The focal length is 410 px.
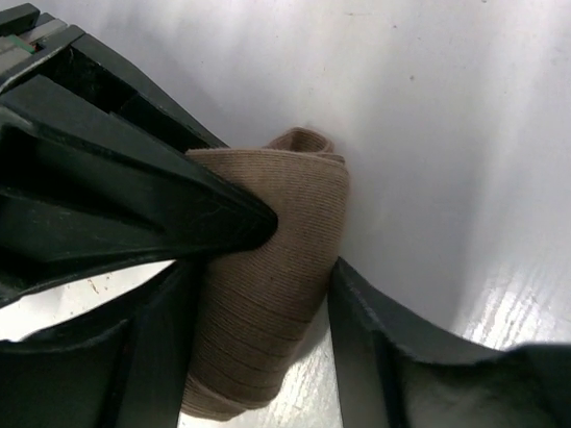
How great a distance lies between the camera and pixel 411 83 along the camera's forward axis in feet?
0.46

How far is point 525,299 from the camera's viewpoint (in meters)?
0.13

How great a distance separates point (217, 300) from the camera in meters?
0.13

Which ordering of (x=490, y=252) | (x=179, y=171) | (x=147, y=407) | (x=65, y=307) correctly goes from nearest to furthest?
(x=147, y=407) → (x=179, y=171) → (x=490, y=252) → (x=65, y=307)

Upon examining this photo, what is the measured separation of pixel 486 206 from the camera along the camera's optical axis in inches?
5.28

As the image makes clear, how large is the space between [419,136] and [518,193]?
36mm

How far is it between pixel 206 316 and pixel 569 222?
118 mm

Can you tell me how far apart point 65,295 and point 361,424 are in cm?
17.5

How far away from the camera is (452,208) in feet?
0.45

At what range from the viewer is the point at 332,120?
0.15 m

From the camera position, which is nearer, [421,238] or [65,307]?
[421,238]

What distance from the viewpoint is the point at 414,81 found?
0.14 m

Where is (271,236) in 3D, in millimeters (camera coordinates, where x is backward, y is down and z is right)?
(-128, 7, -4)

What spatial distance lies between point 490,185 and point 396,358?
0.303 ft

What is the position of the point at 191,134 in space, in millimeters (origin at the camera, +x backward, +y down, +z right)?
(-135, -26, -31)

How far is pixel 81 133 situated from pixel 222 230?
0.154ft

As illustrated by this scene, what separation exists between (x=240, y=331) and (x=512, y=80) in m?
0.12

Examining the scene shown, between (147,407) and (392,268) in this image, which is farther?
(392,268)

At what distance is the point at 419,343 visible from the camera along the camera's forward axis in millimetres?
74

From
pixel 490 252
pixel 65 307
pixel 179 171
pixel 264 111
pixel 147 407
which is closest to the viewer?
pixel 147 407

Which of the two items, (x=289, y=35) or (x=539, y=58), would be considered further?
(x=289, y=35)

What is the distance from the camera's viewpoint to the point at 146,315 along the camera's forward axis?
8.8cm

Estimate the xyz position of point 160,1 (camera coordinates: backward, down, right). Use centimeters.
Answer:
(-17.3, -9.1, -5.3)
